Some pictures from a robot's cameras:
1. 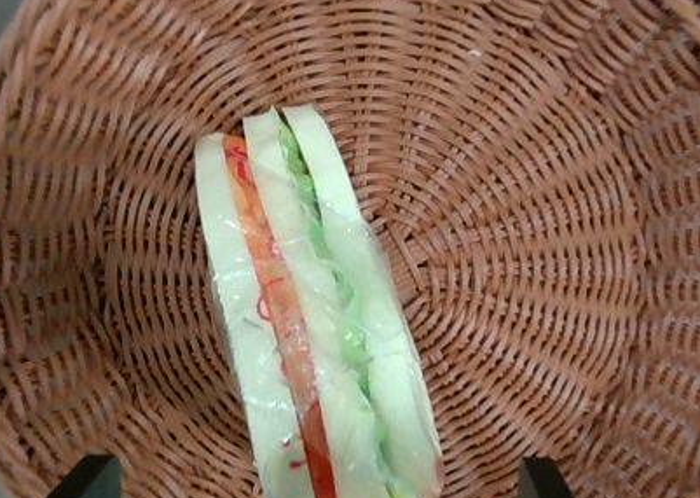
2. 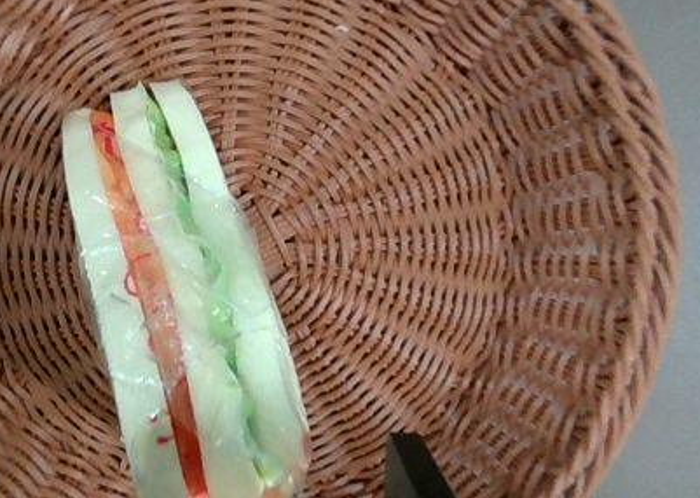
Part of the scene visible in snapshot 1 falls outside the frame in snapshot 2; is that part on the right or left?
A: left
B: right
A
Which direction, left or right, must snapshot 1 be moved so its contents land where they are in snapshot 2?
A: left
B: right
A
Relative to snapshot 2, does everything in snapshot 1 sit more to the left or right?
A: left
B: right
B
